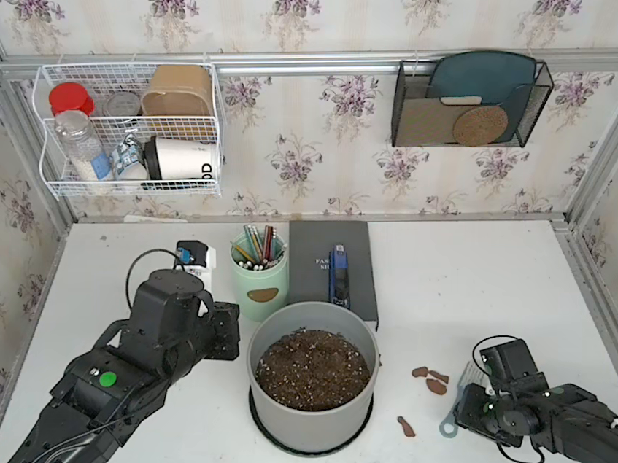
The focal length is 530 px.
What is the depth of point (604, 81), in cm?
102.7
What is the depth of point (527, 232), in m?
1.216
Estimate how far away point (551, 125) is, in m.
1.100
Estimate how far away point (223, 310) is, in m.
0.648
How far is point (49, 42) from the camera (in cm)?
95.2
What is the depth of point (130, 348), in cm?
53.2
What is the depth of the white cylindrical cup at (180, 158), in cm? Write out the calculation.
Edges: (141, 158), (220, 158)
True span ≈ 13.7 cm
Span in pixels = 220 − 141 = 79 px
Distance from the camera = focal length × true span ÷ span in pixels = 530 × 13.7 ÷ 79 = 91.9 cm
